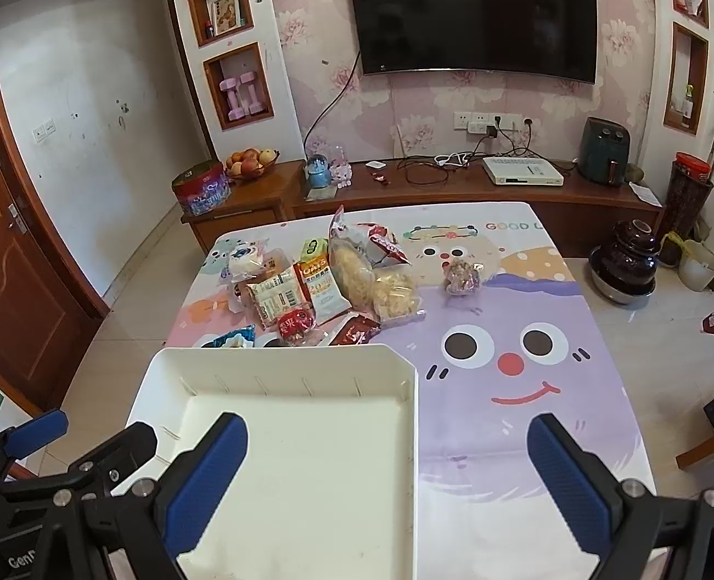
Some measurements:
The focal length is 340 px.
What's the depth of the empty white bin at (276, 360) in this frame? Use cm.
34.5 cm from the camera.
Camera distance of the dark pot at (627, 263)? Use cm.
Somewhere near 105.6 cm.
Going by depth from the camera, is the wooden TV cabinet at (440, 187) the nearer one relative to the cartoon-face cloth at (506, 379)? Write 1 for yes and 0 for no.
0
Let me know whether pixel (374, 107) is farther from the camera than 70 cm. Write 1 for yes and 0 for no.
1
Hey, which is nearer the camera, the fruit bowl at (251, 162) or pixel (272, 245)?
Pixel (272, 245), I think.
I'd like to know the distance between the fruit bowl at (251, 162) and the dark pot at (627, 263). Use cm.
About 166.1 cm, straight-line.
